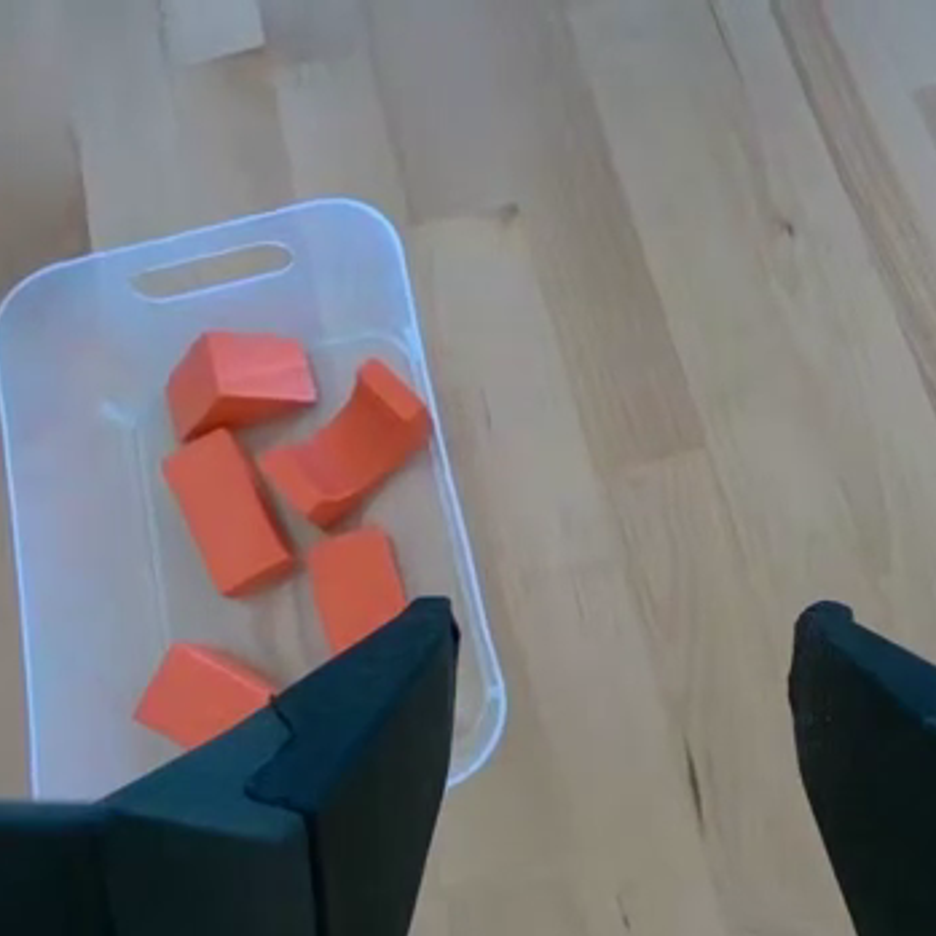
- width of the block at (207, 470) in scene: 30 millimetres.
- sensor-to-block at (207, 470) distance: 339 millimetres.
